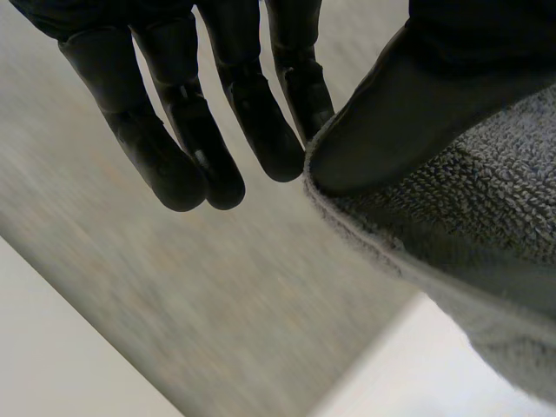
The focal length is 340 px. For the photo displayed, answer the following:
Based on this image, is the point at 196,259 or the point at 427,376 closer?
the point at 427,376

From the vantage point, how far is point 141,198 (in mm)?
646

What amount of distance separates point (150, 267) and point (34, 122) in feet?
1.181

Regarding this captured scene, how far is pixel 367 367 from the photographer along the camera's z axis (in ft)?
2.014

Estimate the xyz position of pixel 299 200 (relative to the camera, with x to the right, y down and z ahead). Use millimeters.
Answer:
(40, -22, 663)

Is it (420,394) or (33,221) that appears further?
(33,221)

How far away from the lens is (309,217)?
663 mm

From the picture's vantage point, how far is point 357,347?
2.155 feet

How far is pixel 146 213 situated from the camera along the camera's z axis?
2.116ft

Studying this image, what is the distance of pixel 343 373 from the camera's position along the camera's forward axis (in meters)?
0.651

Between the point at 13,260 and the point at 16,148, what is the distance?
0.212m

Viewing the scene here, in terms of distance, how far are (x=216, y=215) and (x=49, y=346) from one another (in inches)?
13.51

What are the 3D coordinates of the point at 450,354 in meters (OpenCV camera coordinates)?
(0.243, 0.204, 0.479)

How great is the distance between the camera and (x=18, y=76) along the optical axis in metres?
0.657

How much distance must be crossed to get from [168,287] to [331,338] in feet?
1.068

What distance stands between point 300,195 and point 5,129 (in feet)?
1.907

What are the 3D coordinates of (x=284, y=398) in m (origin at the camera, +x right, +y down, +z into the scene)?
(0.011, 0.354, 0.641)

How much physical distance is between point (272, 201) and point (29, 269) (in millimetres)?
469

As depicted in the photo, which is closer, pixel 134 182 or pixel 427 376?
pixel 427 376

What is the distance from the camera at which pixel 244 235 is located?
0.650 m

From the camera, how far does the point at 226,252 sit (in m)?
0.647
